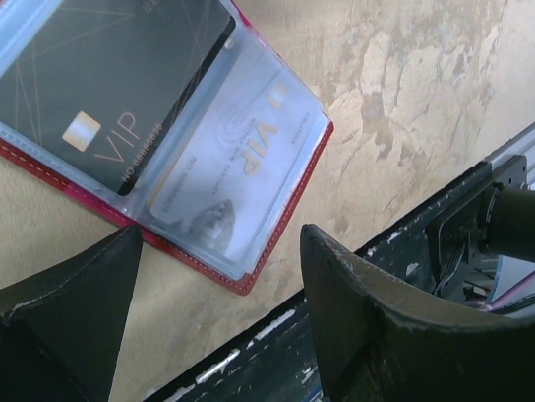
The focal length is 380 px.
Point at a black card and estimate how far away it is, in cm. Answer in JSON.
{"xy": [107, 57], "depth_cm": 12.8}
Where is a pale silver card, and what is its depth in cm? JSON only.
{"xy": [235, 161], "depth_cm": 16.7}
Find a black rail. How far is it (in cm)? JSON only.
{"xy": [267, 351], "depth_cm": 20.3}
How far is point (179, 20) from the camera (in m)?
0.142
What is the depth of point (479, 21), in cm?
32.6
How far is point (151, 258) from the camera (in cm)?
15.8
